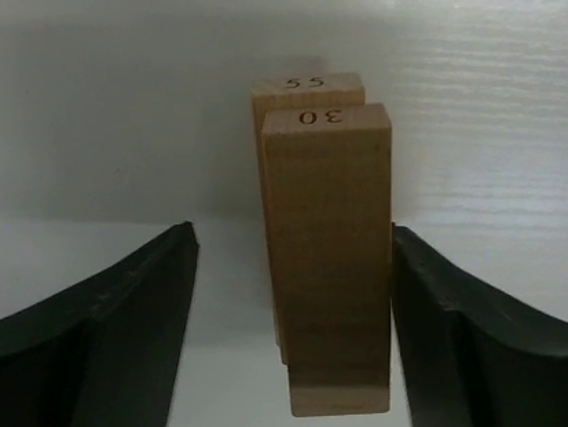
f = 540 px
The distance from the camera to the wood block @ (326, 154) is 10.1 cm.
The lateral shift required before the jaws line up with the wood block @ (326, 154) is 0.9 cm right.
